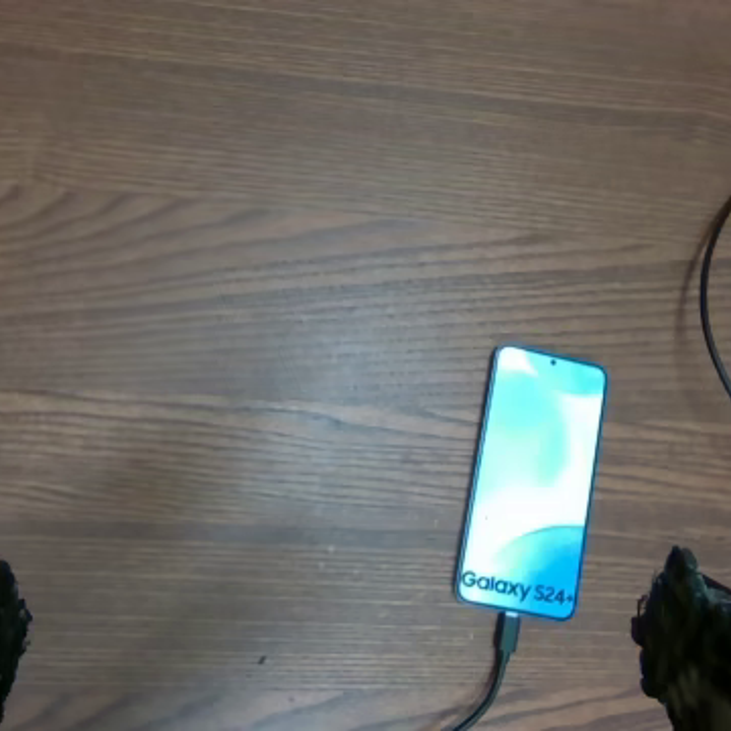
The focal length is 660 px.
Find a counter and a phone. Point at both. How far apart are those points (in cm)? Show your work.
Counter: pixel (102, 244), depth ≈ 39.1 cm
Phone: pixel (530, 482), depth ≈ 40.2 cm
Difference in the image plane ≈ 29.4 cm
Depth difference = 40.2 − 39.1 = 1.1 cm
Straight-line distance = √(difference in the image plane² + depth difference²) = √(29.4² + 1.1²) = 29.4 cm
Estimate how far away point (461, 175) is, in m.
0.433
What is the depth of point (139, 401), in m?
0.381
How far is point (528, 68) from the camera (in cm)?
45.3
